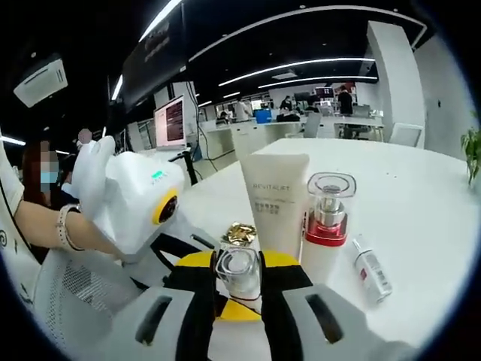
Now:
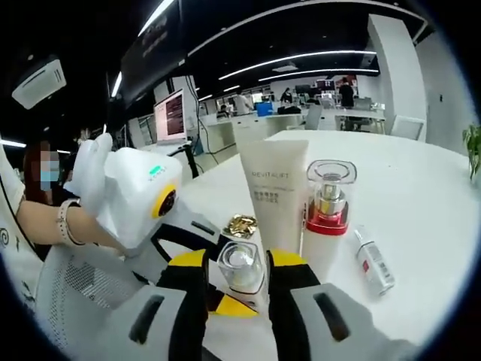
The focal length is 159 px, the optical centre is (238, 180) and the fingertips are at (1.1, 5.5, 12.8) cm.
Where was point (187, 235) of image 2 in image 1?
[186, 247]
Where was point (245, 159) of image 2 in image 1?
[247, 171]
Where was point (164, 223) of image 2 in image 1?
[163, 233]
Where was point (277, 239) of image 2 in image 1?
[277, 249]
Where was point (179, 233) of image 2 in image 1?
[177, 244]
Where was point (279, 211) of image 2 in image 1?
[279, 222]
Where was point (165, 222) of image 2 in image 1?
[164, 232]
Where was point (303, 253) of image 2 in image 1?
[302, 262]
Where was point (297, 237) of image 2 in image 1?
[296, 247]
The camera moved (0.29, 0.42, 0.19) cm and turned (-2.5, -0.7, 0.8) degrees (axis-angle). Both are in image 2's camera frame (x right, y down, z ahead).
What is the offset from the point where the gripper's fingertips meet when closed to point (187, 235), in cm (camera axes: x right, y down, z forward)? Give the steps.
Match in image 1: (186, 247)
Lens distortion: small
With the camera's turn undone = (186, 247) rotated by (2.5, 0.7, -0.8) degrees = (190, 239)
Parallax in y = 239 - 235 = 4 px, too small to triangulate
Depth by eye: about 14.4 cm
Right of the camera: about -5.0 cm
Down from the camera: about 5.4 cm
Offset = (right, down, depth) - fingertips = (-5.0, 5.4, 14.4) - (1.1, 5.5, 12.8) = (-6.1, -0.1, 1.6) cm
Between the fingers? no
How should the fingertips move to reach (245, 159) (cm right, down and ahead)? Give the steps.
Match in image 1: (247, 171)
Lens distortion: small
With the camera's turn undone = (247, 171) rotated by (2.5, 0.7, -0.8) degrees = (249, 164)
Parallax in y = 164 - 159 = 5 px, too small to triangulate
Depth by eye: about 13.5 cm
Right of the camera = (x - centre x) * depth / focal length = (245 - 238) * 13.5 / 159 = 0.6 cm
Down from the camera = (y - centre y) * depth / focal length = (159 - 180) * 13.5 / 159 = -1.8 cm
Offset = (right, down, depth) - fingertips = (0.6, -1.8, 13.5) - (1.1, 5.5, 12.8) = (-0.5, -7.3, 0.7) cm
Between the fingers? no
